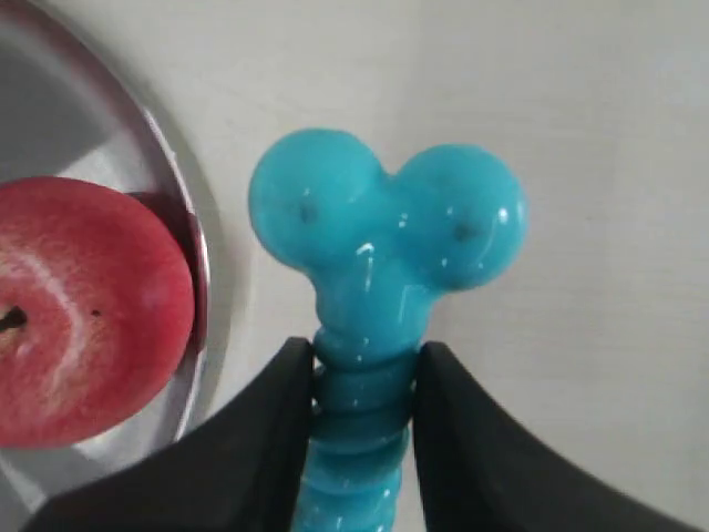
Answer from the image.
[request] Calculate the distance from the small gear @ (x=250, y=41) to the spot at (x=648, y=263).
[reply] not visible
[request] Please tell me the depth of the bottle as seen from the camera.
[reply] bottle not visible
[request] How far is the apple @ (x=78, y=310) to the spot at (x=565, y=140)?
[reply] around 17.9 centimetres
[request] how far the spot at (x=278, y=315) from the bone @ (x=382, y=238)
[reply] around 11.6 centimetres
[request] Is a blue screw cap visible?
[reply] no
